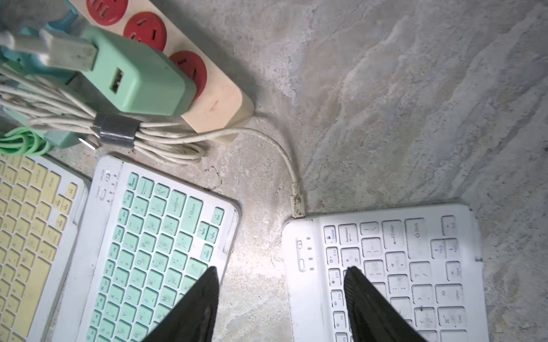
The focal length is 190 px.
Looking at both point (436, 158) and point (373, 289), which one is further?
point (436, 158)

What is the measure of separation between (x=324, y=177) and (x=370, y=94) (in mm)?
74

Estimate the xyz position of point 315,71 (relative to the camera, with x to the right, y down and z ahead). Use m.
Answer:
(0.032, -0.078, 0.165)

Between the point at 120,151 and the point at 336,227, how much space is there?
21.7 cm

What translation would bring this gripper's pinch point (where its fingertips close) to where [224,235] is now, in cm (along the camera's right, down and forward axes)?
(-4.9, 0.5, 7.6)

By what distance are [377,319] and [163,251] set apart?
184 millimetres

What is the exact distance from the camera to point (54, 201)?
19.5cm

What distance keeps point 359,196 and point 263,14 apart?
171mm

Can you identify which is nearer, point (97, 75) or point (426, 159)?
point (97, 75)

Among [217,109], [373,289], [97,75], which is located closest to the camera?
[373,289]

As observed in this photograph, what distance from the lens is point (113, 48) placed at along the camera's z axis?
0.10m

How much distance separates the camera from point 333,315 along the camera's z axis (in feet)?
0.53

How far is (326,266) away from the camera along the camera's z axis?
162mm

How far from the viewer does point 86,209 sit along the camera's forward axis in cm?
19.1

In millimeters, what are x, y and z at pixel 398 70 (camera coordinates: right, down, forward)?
(98, -75, 157)

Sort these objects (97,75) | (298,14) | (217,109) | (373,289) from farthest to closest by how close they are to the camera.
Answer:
(298,14) → (217,109) → (97,75) → (373,289)

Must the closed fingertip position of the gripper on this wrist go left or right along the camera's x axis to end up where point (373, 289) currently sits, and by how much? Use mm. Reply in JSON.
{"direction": "right", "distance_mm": 37}

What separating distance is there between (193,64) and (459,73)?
0.681 feet

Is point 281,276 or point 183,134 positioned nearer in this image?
point 183,134

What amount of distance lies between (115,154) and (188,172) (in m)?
0.08

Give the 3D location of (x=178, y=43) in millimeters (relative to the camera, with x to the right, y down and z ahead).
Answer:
(-78, -91, 149)

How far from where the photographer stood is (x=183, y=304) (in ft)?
0.23

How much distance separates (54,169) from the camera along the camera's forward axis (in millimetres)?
195

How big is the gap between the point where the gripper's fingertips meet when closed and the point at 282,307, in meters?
0.10

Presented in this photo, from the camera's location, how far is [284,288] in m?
0.17

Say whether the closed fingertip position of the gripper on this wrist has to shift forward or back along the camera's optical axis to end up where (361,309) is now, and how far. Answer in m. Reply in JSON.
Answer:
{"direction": "back", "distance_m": 0.018}

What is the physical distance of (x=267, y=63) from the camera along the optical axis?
0.17m
